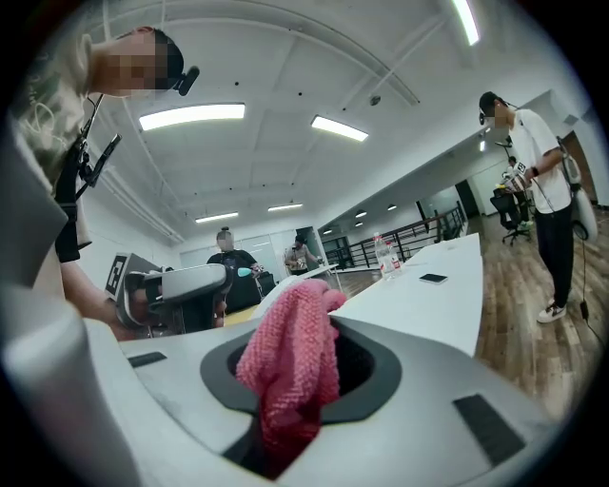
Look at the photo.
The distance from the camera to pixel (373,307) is 0.5 metres.
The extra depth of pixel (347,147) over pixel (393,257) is 2.6 metres.
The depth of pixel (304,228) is 5.8 metres.
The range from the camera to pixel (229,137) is 2.2 metres.
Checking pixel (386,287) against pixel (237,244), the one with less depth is pixel (386,287).
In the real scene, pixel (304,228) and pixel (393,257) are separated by 5.0 metres, point to point.
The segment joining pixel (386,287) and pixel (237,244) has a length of 4.8 metres.
